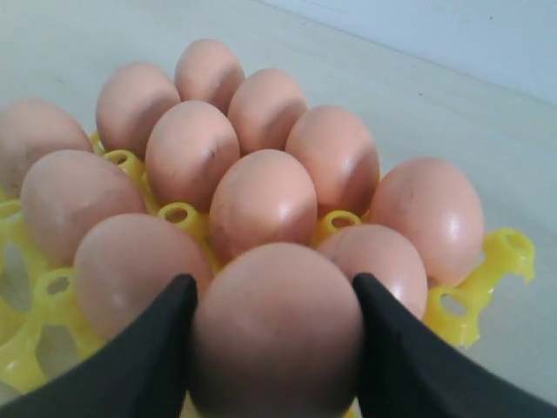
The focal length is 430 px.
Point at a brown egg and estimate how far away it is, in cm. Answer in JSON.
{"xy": [424, 199], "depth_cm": 15.4}
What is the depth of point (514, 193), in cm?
25.0
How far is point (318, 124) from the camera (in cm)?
18.2
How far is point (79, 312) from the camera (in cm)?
14.2
